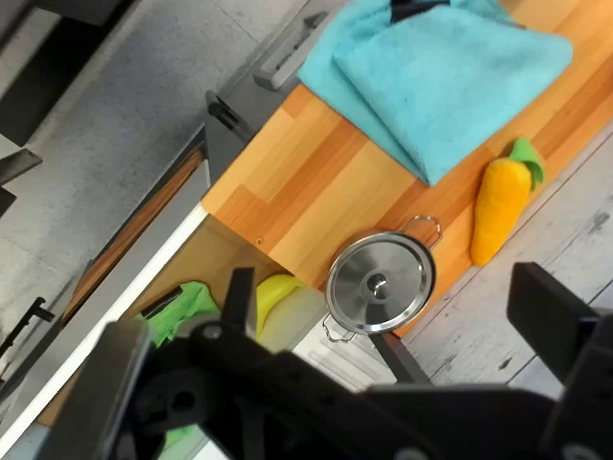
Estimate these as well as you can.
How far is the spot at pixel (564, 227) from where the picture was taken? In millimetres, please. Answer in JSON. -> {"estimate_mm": 398}
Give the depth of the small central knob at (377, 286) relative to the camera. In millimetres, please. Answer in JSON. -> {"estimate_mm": 422}
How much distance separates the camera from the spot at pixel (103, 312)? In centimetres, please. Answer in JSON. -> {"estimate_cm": 44.5}
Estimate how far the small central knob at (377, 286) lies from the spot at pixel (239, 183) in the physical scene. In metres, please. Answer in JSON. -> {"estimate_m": 0.153}
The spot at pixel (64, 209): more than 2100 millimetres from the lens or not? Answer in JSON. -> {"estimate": false}
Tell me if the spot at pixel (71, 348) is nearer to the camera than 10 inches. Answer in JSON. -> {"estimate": false}
